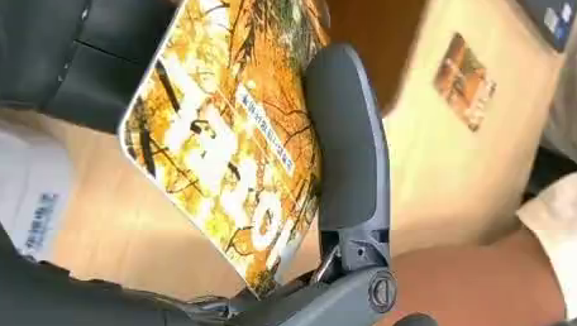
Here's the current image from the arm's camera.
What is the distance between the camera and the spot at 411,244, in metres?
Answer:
Roughly 0.440 m from the viewpoint.
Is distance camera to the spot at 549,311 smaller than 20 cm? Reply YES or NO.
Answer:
NO
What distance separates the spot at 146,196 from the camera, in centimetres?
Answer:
The depth is 27.4 cm.
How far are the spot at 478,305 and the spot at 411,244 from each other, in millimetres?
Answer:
It's about 71 mm.
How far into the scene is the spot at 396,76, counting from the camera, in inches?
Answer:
Roughly 7.8 in.
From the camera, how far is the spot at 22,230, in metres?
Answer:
Looks like 0.236 m.
